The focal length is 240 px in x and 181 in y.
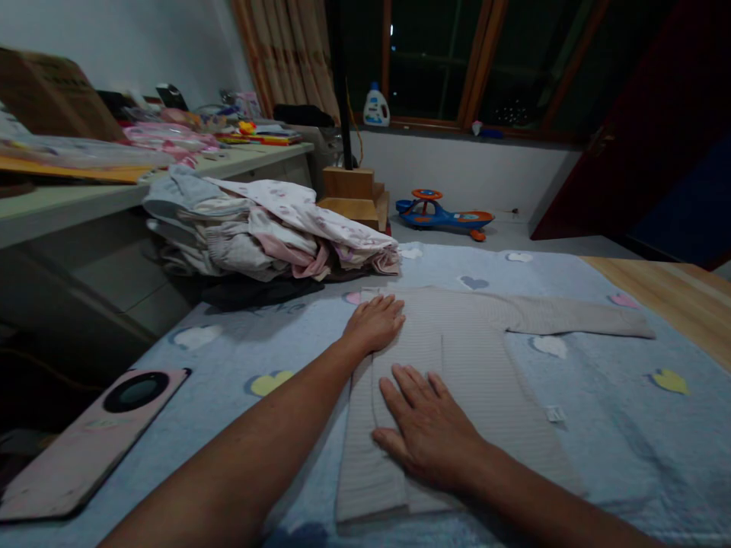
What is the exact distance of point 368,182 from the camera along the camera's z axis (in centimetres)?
92.3

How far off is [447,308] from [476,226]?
1.686 meters

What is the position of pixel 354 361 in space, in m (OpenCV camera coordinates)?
(-0.013, 0.167, 0.355)

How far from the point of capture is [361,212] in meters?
0.846

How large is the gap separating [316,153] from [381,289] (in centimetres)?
117.0

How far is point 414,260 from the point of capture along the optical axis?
2.143 feet

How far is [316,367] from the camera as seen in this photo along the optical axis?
1.097 ft

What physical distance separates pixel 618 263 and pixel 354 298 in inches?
31.81

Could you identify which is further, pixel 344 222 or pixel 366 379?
pixel 344 222

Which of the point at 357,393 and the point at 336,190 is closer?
the point at 357,393

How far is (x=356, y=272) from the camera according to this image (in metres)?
0.577

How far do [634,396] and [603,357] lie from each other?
0.073 metres

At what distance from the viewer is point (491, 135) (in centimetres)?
166.9

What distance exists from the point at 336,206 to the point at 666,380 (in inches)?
40.62

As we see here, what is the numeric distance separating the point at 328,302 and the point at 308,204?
258 millimetres

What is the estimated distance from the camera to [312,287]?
550 millimetres

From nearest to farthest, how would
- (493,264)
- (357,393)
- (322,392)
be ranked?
(322,392) < (357,393) < (493,264)

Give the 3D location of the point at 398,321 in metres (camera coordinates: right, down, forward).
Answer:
(0.062, 0.113, 0.426)

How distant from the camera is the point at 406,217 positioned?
191.3cm

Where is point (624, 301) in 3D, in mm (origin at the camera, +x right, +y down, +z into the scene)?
(586, 87, 434)

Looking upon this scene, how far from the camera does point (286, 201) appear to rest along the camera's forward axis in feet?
1.582

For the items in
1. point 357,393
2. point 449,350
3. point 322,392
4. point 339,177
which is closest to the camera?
point 322,392

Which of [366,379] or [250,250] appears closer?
[366,379]
